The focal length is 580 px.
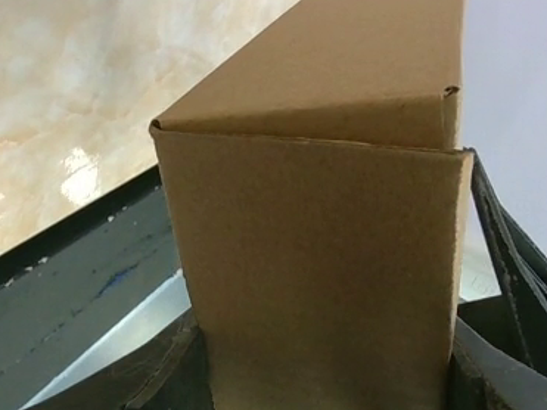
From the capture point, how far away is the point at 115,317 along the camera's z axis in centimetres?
43.5

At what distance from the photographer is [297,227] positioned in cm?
9.7

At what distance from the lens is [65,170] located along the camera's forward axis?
0.971 feet

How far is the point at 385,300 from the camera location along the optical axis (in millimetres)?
99

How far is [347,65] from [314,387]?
64 millimetres

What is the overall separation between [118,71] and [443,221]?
0.24 metres

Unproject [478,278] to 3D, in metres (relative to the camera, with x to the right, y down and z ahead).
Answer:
(0.144, 0.051, 0.393)

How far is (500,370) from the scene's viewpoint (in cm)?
9.1

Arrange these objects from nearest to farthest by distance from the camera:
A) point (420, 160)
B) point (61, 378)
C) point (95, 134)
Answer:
point (420, 160)
point (95, 134)
point (61, 378)

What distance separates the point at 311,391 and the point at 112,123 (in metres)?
0.23

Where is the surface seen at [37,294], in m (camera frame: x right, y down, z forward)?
(-0.130, 0.050, 0.327)

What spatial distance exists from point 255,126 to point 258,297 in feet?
0.11

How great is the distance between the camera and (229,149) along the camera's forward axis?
0.09 metres

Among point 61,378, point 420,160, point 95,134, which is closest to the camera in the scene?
point 420,160

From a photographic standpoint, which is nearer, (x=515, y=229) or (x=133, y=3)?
(x=515, y=229)

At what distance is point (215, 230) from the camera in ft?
0.34

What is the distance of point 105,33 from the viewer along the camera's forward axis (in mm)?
269

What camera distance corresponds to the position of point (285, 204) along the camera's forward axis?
0.315 feet

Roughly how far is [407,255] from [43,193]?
0.24m

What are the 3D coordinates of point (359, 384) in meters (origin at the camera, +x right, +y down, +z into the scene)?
(0.017, 0.036, 0.112)

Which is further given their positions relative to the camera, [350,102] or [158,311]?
[158,311]

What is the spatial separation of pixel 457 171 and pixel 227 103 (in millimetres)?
39

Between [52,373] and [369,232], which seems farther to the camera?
[52,373]
